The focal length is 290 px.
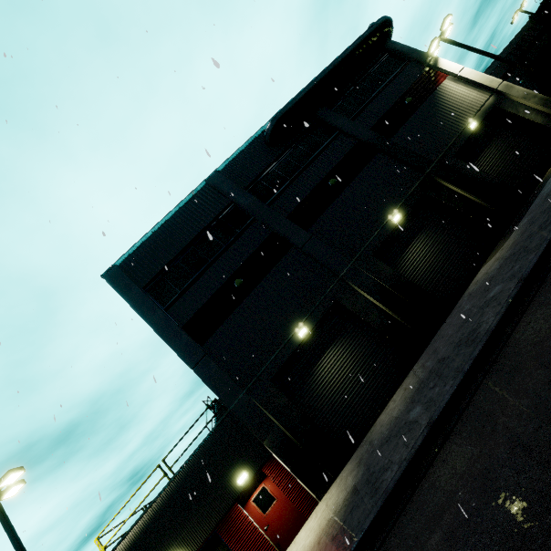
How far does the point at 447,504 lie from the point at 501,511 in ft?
4.40

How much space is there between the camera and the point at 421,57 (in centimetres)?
1982

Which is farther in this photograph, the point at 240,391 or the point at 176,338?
the point at 176,338

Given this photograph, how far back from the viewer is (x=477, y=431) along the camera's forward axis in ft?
19.8

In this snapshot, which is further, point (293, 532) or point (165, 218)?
point (165, 218)

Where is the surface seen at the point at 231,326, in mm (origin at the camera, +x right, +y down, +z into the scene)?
(-2204, 2482, 14367)

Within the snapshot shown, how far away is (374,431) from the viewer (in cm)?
1124

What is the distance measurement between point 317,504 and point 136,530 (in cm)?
726

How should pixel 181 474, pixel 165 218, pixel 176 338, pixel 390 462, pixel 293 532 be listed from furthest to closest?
pixel 165 218 > pixel 176 338 > pixel 181 474 > pixel 293 532 > pixel 390 462

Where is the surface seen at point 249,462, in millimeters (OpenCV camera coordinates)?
(-1100, 7725, 12147)

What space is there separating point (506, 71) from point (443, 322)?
53361 mm

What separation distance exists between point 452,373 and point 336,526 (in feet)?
17.8

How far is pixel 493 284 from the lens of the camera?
1074cm

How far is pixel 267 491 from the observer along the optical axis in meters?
11.8

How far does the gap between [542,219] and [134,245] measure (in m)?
18.6

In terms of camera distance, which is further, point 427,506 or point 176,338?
point 176,338

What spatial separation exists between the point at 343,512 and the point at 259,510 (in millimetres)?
4670

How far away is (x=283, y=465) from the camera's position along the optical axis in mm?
11987

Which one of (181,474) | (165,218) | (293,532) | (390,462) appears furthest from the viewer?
(165,218)

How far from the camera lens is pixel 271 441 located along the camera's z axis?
12172mm

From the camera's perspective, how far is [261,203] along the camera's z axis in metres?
16.6

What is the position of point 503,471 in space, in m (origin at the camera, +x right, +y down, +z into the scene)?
(3.62, 3.12, 4.70)

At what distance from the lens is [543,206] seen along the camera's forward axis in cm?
1186
